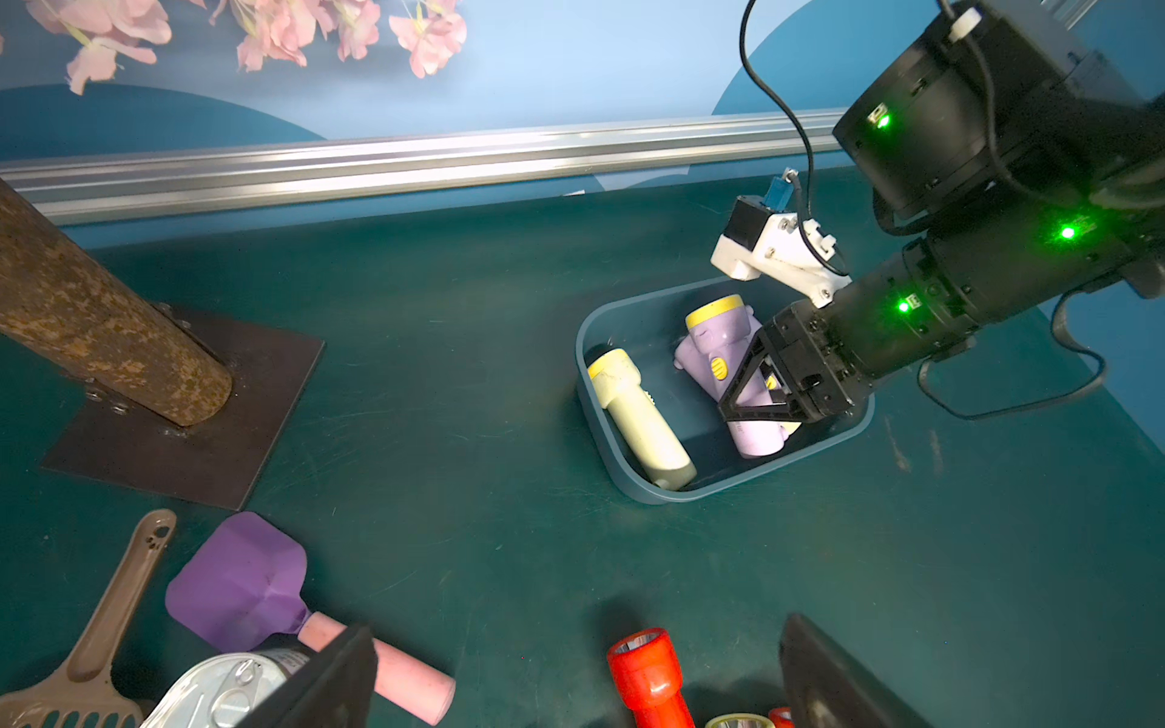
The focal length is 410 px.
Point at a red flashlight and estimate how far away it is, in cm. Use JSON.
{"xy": [649, 682], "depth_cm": 25.4}
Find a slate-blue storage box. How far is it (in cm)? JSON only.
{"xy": [590, 402], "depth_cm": 30.4}
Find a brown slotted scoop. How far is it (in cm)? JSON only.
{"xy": [102, 631], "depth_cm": 24.4}
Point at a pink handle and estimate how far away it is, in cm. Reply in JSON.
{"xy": [411, 682], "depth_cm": 24.8}
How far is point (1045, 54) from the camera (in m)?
0.144
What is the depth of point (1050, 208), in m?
0.161
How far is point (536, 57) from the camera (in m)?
0.368
